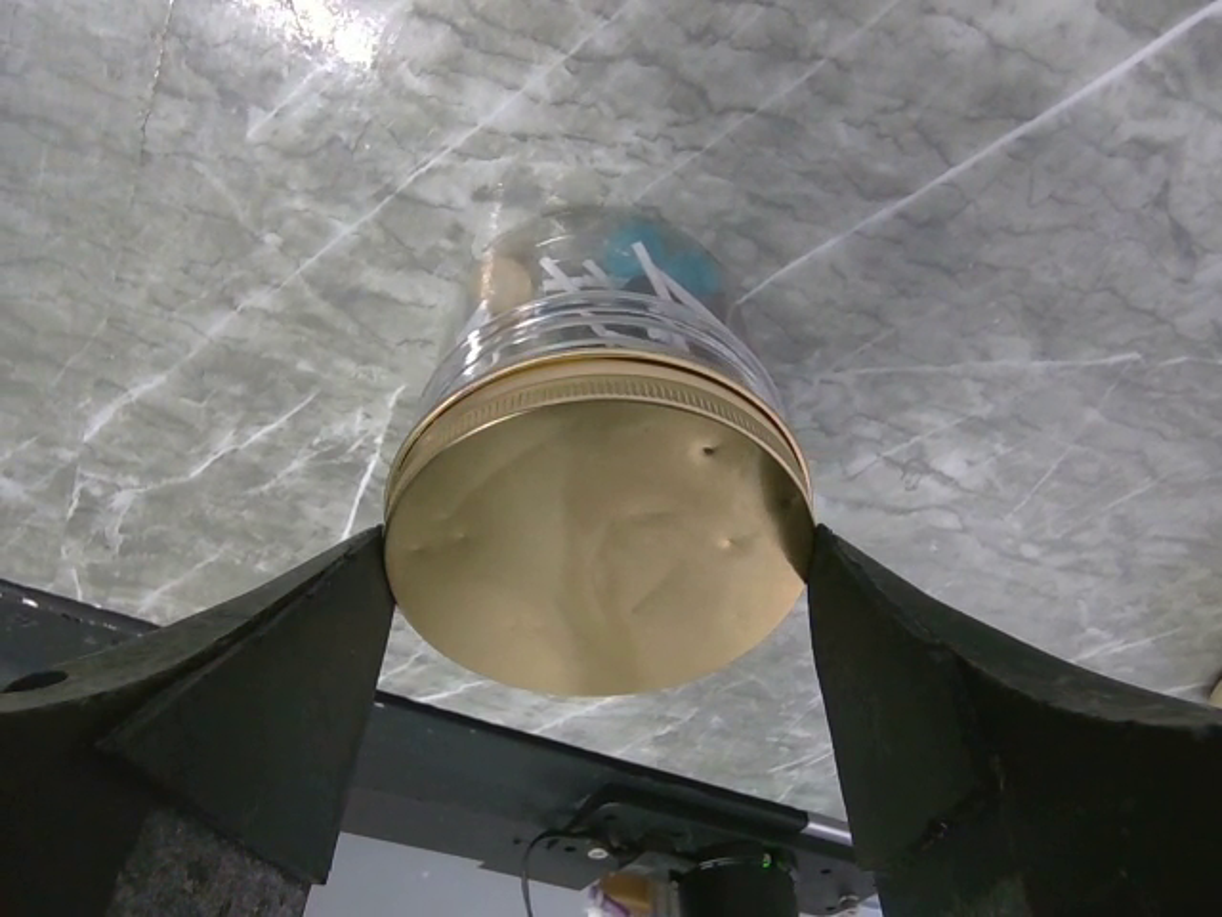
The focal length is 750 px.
The camera depth at the gold lid is 5.3 inches.
From the image, the width of the gold lid is estimated at 3.0 inches.
